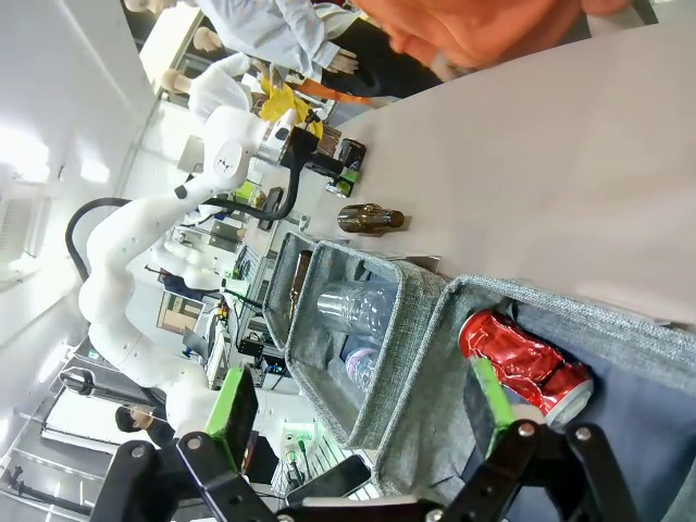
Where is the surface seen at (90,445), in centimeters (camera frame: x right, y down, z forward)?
(-220.7, 150.7, 260.8)

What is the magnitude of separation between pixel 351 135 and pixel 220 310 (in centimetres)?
183.6

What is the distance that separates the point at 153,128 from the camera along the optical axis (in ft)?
16.103

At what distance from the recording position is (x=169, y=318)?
2.787m

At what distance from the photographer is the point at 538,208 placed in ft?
1.232

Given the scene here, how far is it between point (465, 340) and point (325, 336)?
0.384 m

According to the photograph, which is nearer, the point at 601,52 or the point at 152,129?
the point at 601,52

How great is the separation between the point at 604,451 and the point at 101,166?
4.638 meters

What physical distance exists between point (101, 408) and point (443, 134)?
383.1cm

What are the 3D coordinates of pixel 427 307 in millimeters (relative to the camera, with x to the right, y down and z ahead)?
(82, 40, 403)

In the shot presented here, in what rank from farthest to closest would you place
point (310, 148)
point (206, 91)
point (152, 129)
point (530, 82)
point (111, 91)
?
point (152, 129)
point (111, 91)
point (206, 91)
point (310, 148)
point (530, 82)

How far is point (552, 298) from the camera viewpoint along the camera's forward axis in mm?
239

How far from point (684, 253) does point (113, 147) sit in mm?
4854

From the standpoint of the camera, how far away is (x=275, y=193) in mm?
2273

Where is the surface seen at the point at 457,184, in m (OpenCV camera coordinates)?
(0.149, -0.116, 0.520)

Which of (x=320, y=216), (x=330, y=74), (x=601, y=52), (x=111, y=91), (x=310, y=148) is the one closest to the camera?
(x=601, y=52)

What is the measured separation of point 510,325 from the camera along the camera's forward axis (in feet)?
1.025

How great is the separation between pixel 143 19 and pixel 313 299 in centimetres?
528.0

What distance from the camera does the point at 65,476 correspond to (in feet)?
7.393

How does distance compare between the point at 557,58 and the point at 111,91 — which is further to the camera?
the point at 111,91

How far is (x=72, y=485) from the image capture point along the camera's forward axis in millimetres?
2217

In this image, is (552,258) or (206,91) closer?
(552,258)

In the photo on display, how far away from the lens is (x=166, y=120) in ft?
16.401
